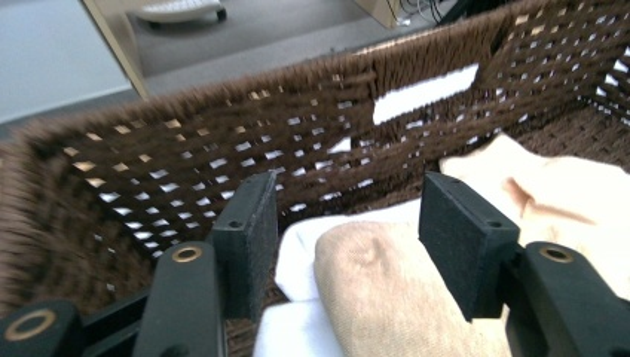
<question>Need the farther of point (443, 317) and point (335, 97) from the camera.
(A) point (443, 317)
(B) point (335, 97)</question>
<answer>B</answer>
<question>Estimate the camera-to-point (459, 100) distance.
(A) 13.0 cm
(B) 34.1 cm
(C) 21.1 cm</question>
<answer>C</answer>
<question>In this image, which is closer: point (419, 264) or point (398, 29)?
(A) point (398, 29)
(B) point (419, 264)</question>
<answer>B</answer>
